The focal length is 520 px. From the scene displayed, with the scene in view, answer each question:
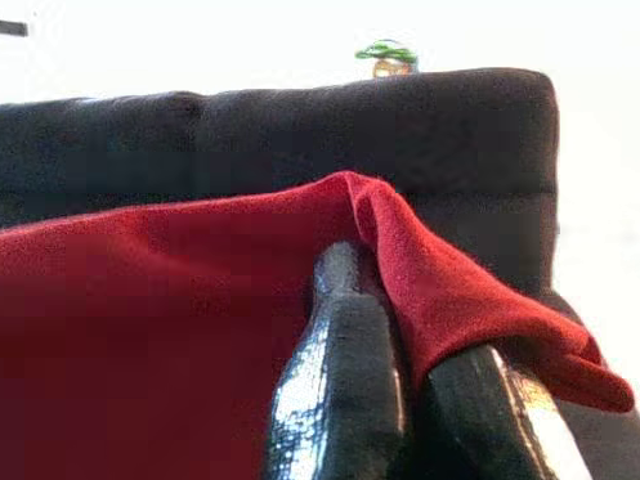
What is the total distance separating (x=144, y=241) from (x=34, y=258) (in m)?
0.019

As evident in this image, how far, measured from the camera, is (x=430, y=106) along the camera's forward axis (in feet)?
2.838

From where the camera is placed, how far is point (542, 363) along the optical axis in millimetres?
67

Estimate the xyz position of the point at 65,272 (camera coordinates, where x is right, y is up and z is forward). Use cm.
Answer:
(-4.7, -0.6, 9.4)

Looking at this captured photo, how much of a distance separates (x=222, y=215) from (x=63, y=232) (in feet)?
0.095

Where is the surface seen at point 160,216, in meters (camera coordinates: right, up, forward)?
(-0.030, 0.004, 0.096)

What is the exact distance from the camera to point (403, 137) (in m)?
0.878

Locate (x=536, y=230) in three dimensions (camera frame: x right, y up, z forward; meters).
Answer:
(0.366, 0.014, 0.869)

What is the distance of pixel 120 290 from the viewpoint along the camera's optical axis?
0.325 ft

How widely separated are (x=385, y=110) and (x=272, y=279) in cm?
81.5

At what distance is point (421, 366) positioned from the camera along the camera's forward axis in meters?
0.061

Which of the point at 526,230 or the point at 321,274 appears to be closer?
the point at 321,274

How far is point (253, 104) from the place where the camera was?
0.933 metres

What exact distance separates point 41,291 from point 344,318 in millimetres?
62

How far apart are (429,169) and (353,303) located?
839mm

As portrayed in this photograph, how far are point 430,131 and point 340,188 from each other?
803 mm

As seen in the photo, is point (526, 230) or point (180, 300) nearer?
point (180, 300)

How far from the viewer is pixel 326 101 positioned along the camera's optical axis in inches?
35.54

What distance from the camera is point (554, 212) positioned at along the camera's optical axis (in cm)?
90.5

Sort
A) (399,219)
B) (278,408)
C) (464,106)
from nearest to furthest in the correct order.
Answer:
(278,408), (399,219), (464,106)

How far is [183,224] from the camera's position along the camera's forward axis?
3.89 inches

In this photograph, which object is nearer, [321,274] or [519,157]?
[321,274]

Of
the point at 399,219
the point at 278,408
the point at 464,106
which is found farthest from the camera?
the point at 464,106
